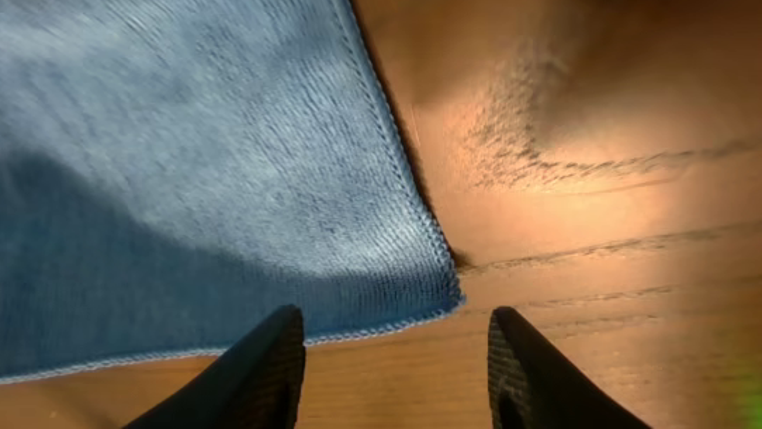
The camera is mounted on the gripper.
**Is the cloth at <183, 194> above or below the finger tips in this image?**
Above

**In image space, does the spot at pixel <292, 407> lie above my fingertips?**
No

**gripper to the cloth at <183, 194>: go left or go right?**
Left

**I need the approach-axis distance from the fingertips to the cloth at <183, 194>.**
3.0 in

